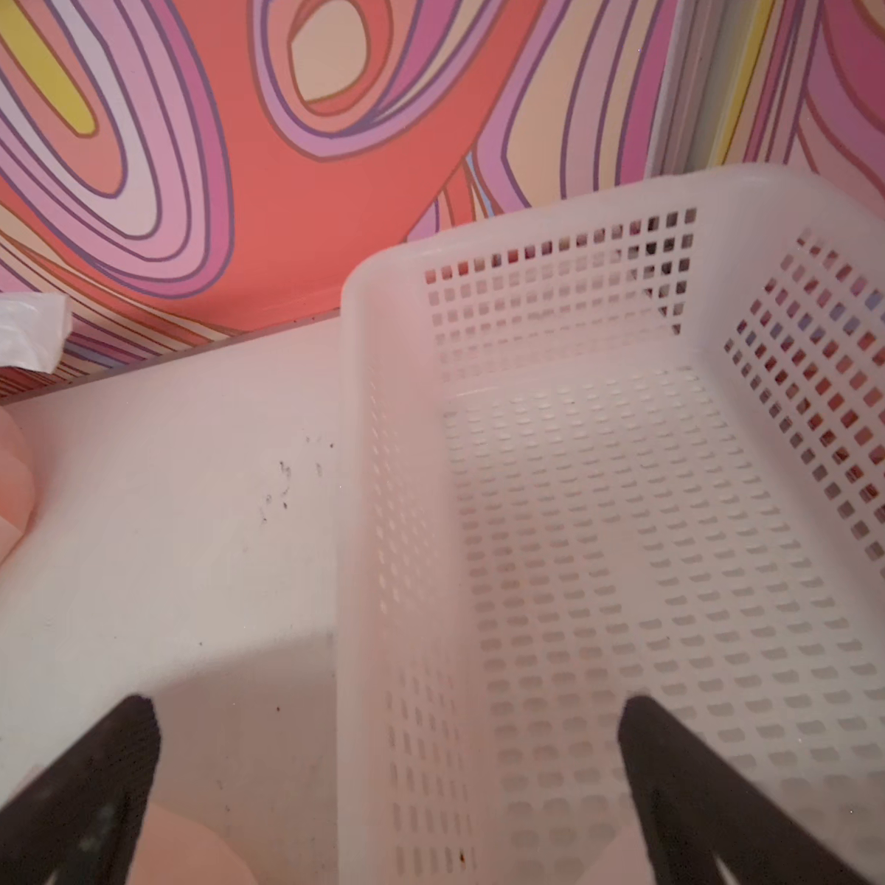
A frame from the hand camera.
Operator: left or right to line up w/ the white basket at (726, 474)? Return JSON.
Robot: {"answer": "right"}
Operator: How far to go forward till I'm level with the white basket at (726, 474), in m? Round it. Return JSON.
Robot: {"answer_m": 0.19}
